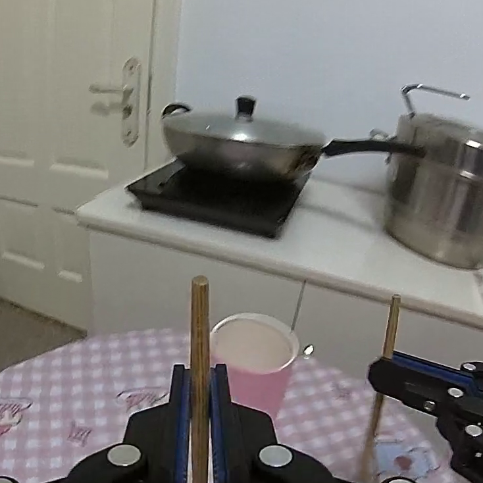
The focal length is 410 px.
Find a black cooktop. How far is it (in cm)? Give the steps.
Position in the image: (183, 191)
Edge pixels: (127, 188), (293, 207)
Size in pixels = sqrt((293 - 127)**2 + (207 - 188)**2) = 167 px
Real size ~ 28.6 cm
Depth = focal length * real size / size in pixels = 410 * 28.6 / 167 = 70.2 cm
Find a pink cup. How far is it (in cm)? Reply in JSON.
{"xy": [256, 349], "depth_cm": 39.8}
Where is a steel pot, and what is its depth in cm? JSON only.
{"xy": [454, 201], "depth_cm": 57.8}
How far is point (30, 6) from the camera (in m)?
1.026
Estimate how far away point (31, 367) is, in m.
0.452
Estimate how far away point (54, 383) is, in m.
0.436
